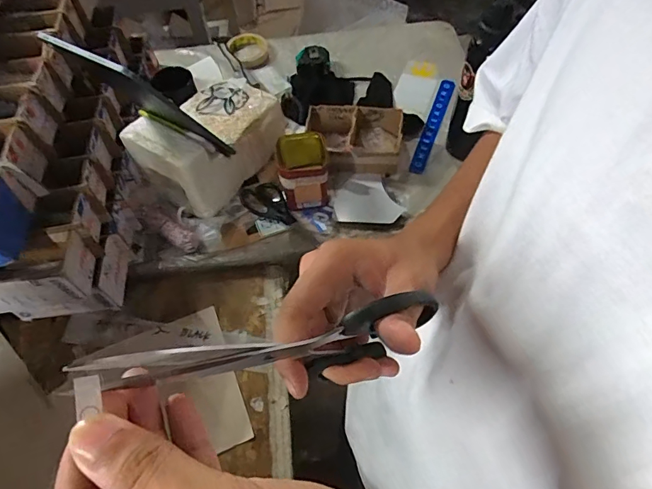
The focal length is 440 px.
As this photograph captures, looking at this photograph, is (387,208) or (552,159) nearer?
(552,159)

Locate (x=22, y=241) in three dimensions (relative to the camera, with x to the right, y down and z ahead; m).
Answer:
(-0.412, -0.005, 0.594)

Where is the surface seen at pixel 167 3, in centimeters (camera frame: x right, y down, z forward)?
(-44.7, -68.0, 123.5)

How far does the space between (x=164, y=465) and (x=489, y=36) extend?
673mm

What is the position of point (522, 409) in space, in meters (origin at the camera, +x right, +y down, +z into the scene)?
(0.112, 0.094, 0.249)

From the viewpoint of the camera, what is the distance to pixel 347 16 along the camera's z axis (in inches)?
41.89

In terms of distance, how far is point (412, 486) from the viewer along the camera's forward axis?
0.354m

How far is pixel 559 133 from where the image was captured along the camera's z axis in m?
0.224

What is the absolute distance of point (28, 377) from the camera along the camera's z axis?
2.200ft

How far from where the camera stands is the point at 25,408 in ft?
2.120

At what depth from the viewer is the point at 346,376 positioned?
251mm

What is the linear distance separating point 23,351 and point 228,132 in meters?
0.470

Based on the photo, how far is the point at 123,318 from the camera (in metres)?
0.692

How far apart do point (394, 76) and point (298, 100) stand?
22.1 centimetres

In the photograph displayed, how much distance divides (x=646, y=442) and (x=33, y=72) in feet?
2.731

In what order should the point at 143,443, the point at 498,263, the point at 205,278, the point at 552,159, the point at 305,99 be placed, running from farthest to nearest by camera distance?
1. the point at 305,99
2. the point at 205,278
3. the point at 498,263
4. the point at 552,159
5. the point at 143,443

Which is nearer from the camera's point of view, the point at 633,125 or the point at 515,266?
the point at 633,125

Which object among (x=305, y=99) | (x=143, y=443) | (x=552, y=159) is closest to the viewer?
(x=143, y=443)

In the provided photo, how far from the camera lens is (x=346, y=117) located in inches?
32.49

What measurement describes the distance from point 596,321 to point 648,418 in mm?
45

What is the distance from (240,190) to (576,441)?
0.663m

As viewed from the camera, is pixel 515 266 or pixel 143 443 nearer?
pixel 143 443

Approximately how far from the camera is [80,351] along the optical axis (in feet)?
2.215
